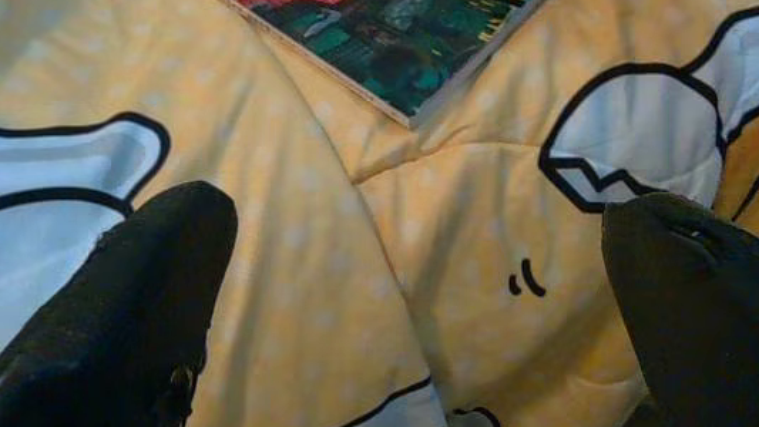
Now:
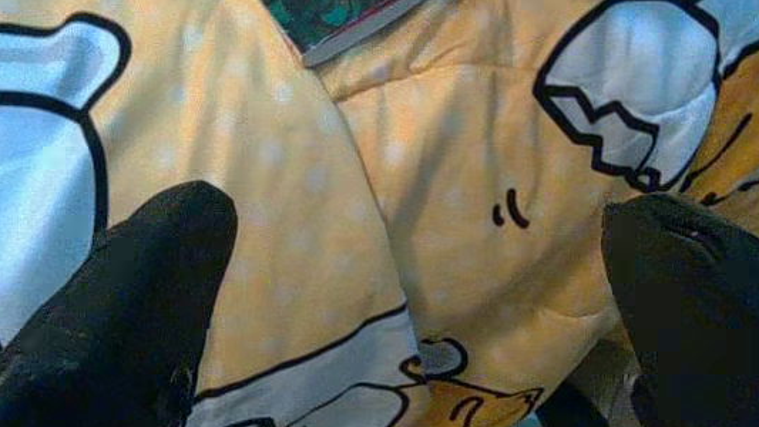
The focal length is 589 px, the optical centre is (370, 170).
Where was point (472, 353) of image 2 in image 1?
[504, 424]
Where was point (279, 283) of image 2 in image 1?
[305, 358]
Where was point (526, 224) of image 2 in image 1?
[543, 292]
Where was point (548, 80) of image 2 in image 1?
[553, 153]
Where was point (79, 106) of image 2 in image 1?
[122, 197]
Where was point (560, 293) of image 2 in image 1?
[587, 360]
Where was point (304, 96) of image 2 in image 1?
[325, 180]
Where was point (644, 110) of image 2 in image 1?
[650, 177]
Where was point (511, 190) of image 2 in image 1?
[526, 260]
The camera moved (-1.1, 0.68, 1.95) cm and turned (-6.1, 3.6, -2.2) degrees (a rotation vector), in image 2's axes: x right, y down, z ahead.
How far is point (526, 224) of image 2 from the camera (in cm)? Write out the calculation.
Same point in image 1: (543, 292)
Lens distortion: small
With the camera's turn undone = (543, 292) rotated by (6.1, -3.6, 2.2) degrees = (498, 232)
Shift in x = 498 − 526 = -28 px
Pixels from centre = 498 − 370 = 128 px
Depth = (focal length × move right − pixels from centre × move ahead) ÷ shift = (589 × (-1.1) − 128 × 1.95) ÷ (-28) = (-647.9 − 249.6) ÷ (-28) = -897.5 ÷ (-28) = 32.1 cm
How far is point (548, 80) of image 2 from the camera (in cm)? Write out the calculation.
Same point in image 1: (553, 153)
Lens distortion: small
With the camera's turn undone = (553, 153) rotated by (6.1, -3.6, 2.2) degrees = (516, 97)
Shift in x = 516 − 548 = -32 px
Pixels from centre = 516 − 370 = 146 px
Depth = (focal length × move right − pixels from centre × move ahead) ÷ shift = (589 × (-1.1) − 146 × 1.95) ÷ (-32) = (-647.9 − 284.7) ÷ (-32) = -932.6 ÷ (-32) = 29.1 cm
